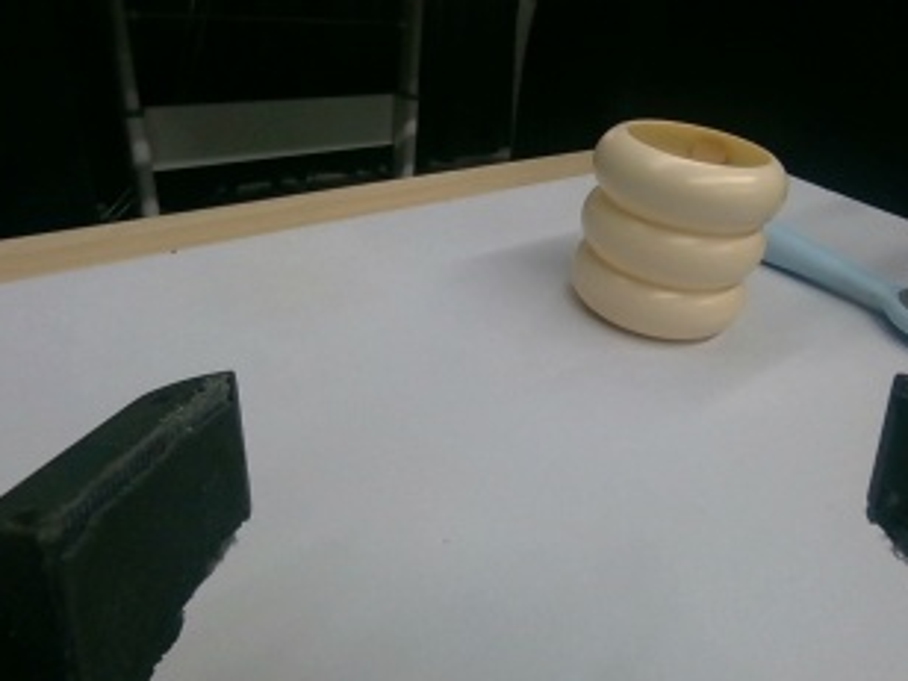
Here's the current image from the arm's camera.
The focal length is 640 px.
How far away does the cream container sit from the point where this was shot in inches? 12.4
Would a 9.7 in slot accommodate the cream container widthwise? Yes.
